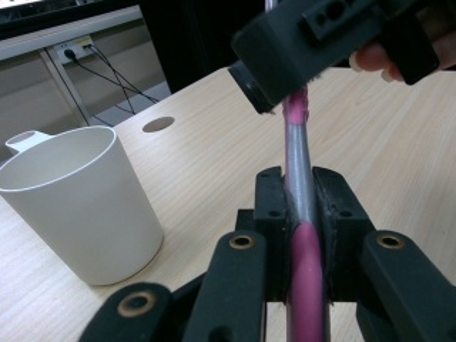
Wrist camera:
Operator: Tell me the width of the cup at (x=67, y=183) in the real world.
Robot: roughly 7.3cm
Operator: Work out how long the cup at (x=67, y=183) is.
Robot: around 13.8cm
Operator: How far back from the lens is the cup at (x=67, y=183)?
Robot: 17.4cm or so.
